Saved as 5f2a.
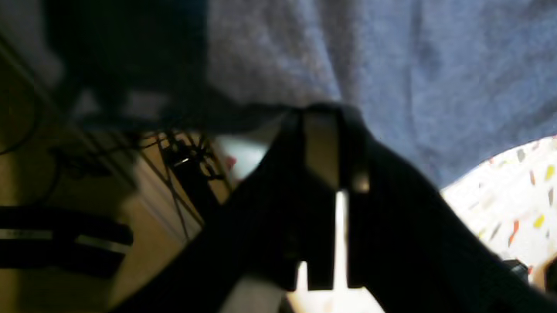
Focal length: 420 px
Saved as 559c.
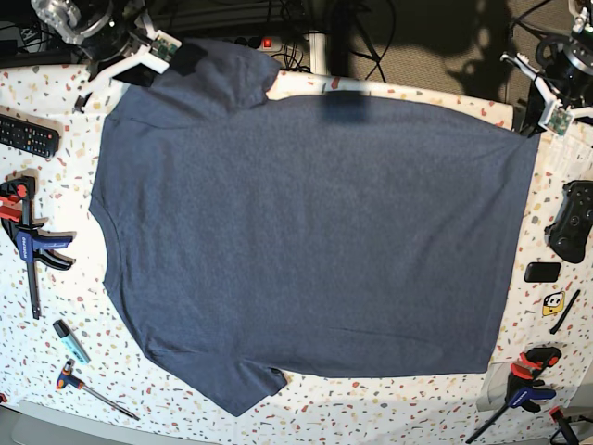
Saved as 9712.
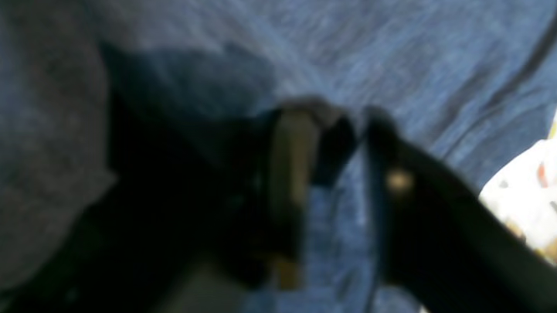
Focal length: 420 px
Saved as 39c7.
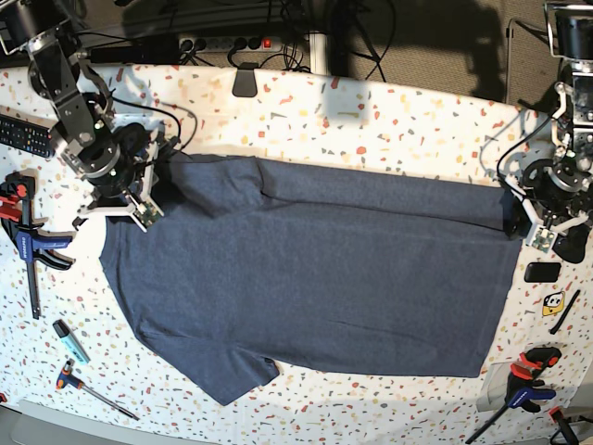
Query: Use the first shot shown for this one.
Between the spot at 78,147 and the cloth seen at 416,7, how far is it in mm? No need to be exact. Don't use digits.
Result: Seven hundred eighty-seven millimetres.
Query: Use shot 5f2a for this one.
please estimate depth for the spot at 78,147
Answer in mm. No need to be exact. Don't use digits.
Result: Eight hundred forty-five millimetres.
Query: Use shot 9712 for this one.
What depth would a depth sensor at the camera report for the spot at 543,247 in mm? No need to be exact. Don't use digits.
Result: Two hundred seventeen millimetres.
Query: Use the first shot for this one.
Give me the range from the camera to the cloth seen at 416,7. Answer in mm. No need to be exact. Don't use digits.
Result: One hundred ninety-one millimetres.
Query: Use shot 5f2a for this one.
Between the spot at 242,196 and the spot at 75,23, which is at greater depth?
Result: The spot at 75,23.
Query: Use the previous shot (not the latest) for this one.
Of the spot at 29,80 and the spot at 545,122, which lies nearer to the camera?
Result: The spot at 29,80.
